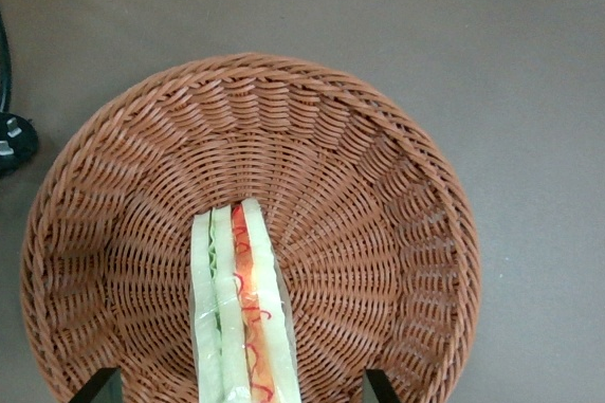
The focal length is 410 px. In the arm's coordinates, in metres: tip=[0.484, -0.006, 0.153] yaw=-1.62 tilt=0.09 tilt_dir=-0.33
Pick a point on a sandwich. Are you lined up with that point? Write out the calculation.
Sandwich: pixel (242, 325)
Going straight down, the gripper lands at: (250, 335)
Gap right in the picture ≈ -0.004 m
Gap up in the picture ≈ 0.005 m
Picture right, in the arm's axes = (cos(yaw), sin(yaw)) = (cos(-1.62), sin(-1.62)) = (-0.049, -0.999)
Picture up, in the arm's axes = (-sin(yaw), cos(yaw)) = (0.999, -0.049)
Move = gap right × picture right + gap up × picture up = -0.004 × (-0.049, -0.999) + 0.005 × (0.999, -0.049) = (0.005, 0.004) m
New position = tip + move = (0.484, -0.006) + (0.005, 0.004) = (0.489, -0.002) m
Distance to move = √(0.005² + 0.004²) = 0.006 m
Lined up (within 0.02 m)? 0.006 < 0.02, so yes
